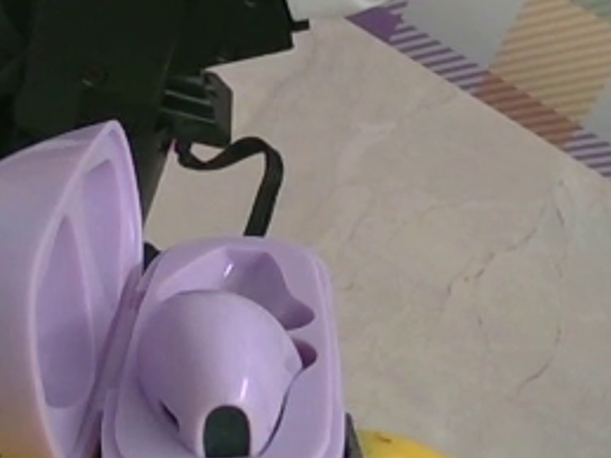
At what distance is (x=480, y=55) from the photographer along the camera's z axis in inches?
31.37

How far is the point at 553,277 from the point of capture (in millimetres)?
607

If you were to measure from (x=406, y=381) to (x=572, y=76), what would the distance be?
0.373 metres

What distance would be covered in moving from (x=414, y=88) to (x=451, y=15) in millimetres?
117

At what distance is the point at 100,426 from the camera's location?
0.077 metres

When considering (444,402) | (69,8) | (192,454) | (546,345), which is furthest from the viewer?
(546,345)

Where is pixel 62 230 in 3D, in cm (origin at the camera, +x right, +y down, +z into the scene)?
(-2.1, 0.0, 8.1)

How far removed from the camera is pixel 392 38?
0.828m

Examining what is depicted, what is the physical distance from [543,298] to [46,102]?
1.415 feet

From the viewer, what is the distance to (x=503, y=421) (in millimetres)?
506

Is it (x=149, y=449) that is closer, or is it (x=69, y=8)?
(x=149, y=449)

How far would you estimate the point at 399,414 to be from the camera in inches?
19.03

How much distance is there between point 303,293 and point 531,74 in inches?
28.63

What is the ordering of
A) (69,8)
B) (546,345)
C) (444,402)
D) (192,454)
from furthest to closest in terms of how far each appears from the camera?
(546,345), (444,402), (69,8), (192,454)

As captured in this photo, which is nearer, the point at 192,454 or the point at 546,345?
the point at 192,454

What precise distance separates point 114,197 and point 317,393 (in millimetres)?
31

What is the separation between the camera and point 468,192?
63.9 cm

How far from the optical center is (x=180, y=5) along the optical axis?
0.199 m

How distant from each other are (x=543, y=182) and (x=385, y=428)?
27.7cm

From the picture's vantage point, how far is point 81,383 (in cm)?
7.8

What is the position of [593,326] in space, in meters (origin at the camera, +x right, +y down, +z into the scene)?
(0.173, 0.058, 0.586)

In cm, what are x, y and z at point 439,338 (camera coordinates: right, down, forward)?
(7.4, 6.0, 53.3)
